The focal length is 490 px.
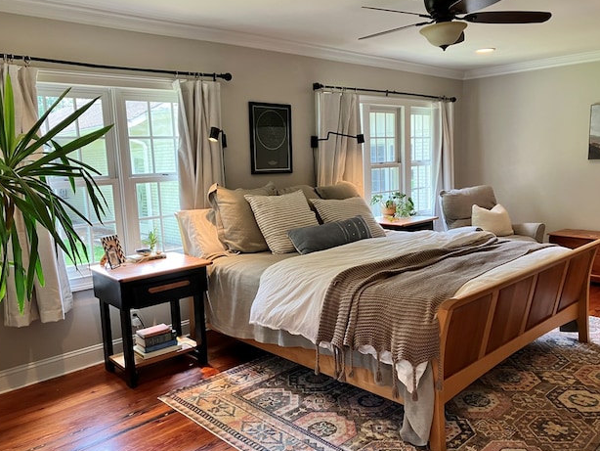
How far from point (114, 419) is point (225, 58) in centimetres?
272

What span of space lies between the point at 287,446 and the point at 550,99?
16.2 ft

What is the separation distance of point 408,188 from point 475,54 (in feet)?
5.23

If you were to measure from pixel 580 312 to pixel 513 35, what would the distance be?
2.33 m

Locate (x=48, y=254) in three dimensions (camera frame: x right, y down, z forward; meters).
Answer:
(-1.52, 0.18, 2.98)

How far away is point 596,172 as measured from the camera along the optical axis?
5.29 m

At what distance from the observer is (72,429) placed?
101 inches

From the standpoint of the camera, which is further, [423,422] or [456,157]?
[456,157]

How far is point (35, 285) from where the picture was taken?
9.72ft

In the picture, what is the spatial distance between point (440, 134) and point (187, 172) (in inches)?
134

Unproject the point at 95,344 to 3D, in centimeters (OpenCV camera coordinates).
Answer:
(-141, 82, 340)

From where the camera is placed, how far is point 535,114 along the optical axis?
568cm

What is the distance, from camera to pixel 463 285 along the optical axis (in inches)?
98.3

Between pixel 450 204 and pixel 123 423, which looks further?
pixel 450 204

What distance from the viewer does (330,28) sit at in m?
3.83

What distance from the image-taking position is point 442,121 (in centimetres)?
587

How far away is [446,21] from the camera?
2.77m

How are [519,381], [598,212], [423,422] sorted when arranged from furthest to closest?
[598,212] → [519,381] → [423,422]

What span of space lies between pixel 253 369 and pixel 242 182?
1.60 metres

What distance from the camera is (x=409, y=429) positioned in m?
2.32

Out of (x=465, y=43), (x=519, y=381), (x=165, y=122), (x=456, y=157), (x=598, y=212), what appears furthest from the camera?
(x=456, y=157)

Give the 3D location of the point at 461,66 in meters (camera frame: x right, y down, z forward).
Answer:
(1.88, -1.85, 5.74)

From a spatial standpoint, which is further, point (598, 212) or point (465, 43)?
point (598, 212)
